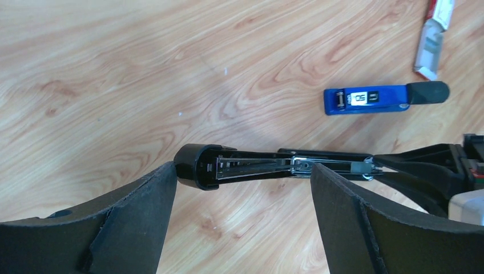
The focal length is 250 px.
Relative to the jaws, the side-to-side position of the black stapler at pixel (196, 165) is 0.028 metres to the left.
